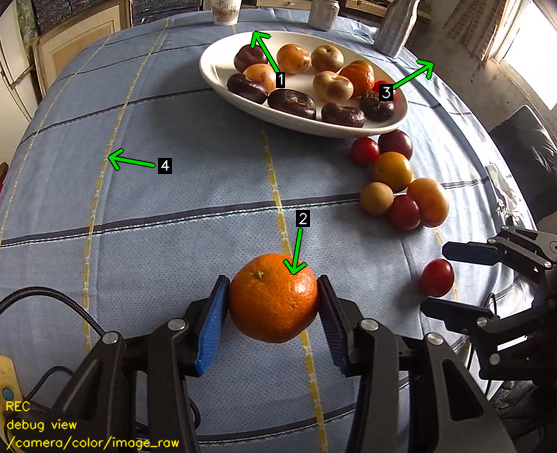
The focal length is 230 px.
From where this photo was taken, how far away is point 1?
It's about 25.1 centimeters away.

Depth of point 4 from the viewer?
Around 17.0 centimeters.

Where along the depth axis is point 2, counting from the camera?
About 10.6 centimeters.

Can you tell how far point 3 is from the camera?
It's roughly 107.7 centimeters from the lens.

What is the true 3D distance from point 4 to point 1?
That's roughly 26.8 centimeters.

